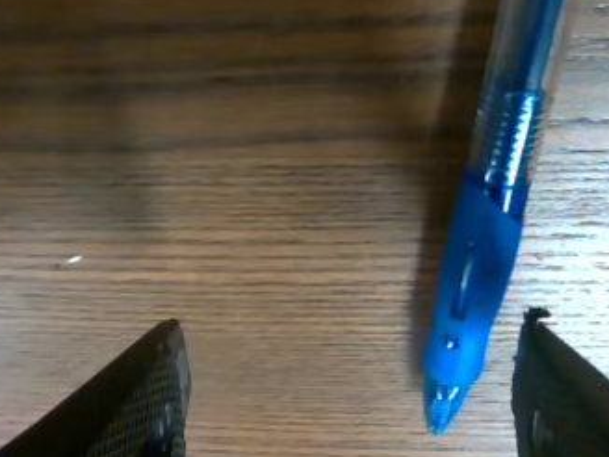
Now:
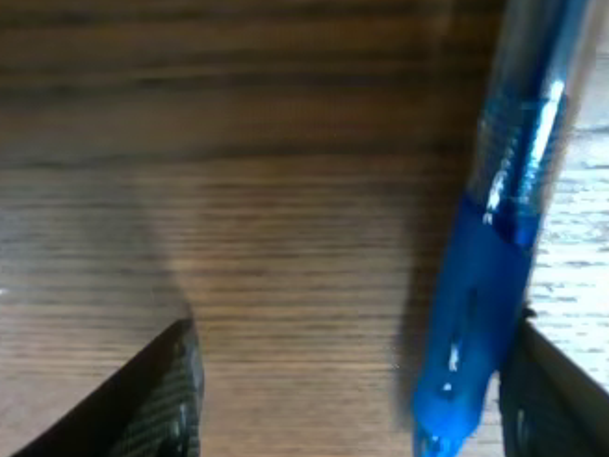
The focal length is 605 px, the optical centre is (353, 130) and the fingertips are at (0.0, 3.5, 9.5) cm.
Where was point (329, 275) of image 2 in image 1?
[353, 245]
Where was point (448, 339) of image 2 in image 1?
[453, 295]
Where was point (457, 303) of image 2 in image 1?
[460, 265]
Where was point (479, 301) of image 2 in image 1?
[480, 262]
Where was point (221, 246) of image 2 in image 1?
[265, 219]
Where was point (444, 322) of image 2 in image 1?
[449, 282]
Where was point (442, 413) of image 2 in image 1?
[449, 359]
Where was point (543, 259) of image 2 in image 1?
[532, 231]
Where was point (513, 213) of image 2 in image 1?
[505, 184]
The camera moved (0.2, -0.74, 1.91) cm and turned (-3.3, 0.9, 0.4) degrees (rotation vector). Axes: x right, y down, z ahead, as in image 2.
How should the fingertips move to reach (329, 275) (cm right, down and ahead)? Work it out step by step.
In image 1: (353, 245)
Lens distortion: small
Corrected for the turn = (353, 245) rotated by (3.3, -0.9, -0.4) degrees = (344, 209)
Parallax in y = 209 - 275 = -66 px
Pixels from centre = 209 - 130 = 79 px
Depth = (focal length * move down - pixels from centre * move ahead) / parallax = (605 * (-0.74) - 79 * 1.91) / (-66) = (-447.7 - 150.89) / (-66) = -598.59 / (-66) = 9.1 cm
Right of the camera = (x - centre x) * depth / focal length = (329 - 353) * 9.1 / 605 = -0.4 cm
Down from the camera = (y - centre y) * depth / focal length = (275 - 130) * 9.1 / 605 = 2.2 cm
Offset = (right, down, depth) - fingertips = (-0.4, 2.2, 9.1) - (0.0, 3.5, 9.5) = (-0.4, -1.3, -0.4) cm
Between the fingers? maybe
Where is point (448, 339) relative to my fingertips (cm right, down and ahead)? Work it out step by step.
In image 1: (453, 295)
Lens distortion: small
Corrected for the turn = (453, 295) rotated by (3.3, -0.9, -0.4) degrees = (443, 257)
Parallax in y = 257 - 339 = -82 px
Pixels from centre = 257 - 130 = 127 px
Depth = (focal length * move down - pixels from centre * move ahead) / parallax = (605 * (-0.74) - 127 * 1.91) / (-82) = (-447.7 - 242.57) / (-82) = -690.27 / (-82) = 8.4 cm
Right of the camera = (x - centre x) * depth / focal length = (448 - 353) * 8.4 / 605 = 1.3 cm
Down from the camera = (y - centre y) * depth / focal length = (339 - 130) * 8.4 / 605 = 2.9 cm
Offset = (right, down, depth) - fingertips = (1.3, 2.9, 8.4) - (0.0, 3.5, 9.5) = (1.3, -0.6, -1.1) cm
Between the fingers? yes
